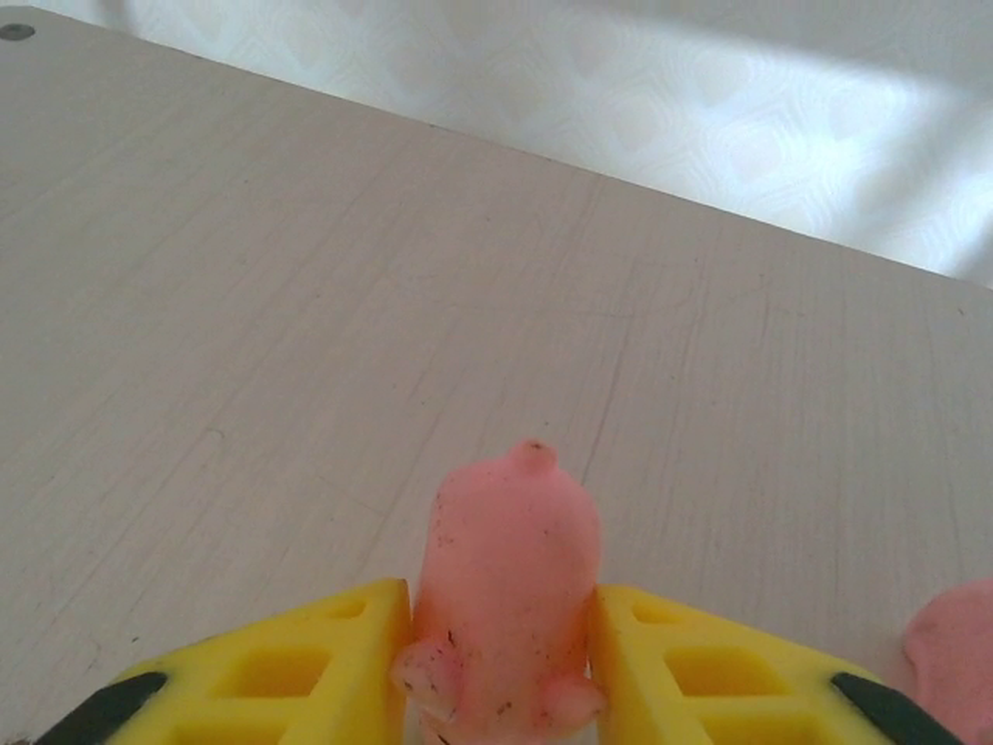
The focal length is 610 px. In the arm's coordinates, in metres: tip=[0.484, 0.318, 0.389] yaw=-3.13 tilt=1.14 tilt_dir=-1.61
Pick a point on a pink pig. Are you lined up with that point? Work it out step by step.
Pink pig: pixel (491, 671)
Spot straight below the gripper: (500, 613)
Error right in the picture ≈ -0.002 m
Error up in the picture ≈ -0.012 m
Picture right, in the arm's axes = (cos(yaw), sin(yaw)) = (cos(-3.13), sin(-3.13)) = (-1.000, -0.012)
Picture up, in the arm's axes = (-sin(yaw), cos(yaw)) = (0.012, -1.000)
Move = error right × picture right + error up × picture up = -0.002 × (-1.000, -0.012) + (-0.012) × (0.012, -1.000) = (0.002, 0.012) m
Target = tip + move = (0.484, 0.318) + (0.002, 0.012) = (0.486, 0.330) m
Length of the move = √(0.002² + 0.012²) = 0.012 m
Lined up (within 0.02 m)? 0.012 < 0.02, so yes
